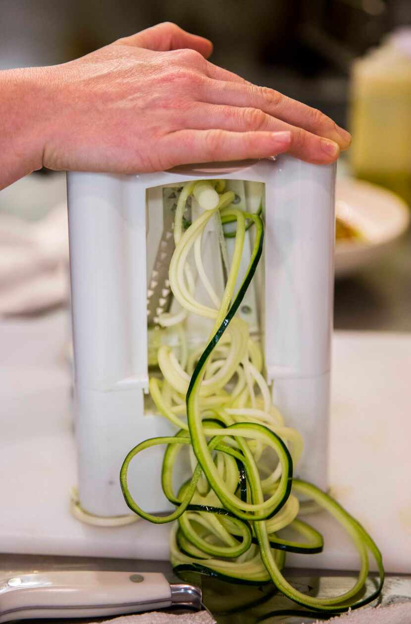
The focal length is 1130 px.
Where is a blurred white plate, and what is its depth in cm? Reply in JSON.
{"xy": [367, 221], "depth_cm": 107.7}
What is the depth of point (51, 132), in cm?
56.1
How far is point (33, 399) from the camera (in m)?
0.754
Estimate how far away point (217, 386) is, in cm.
58.2
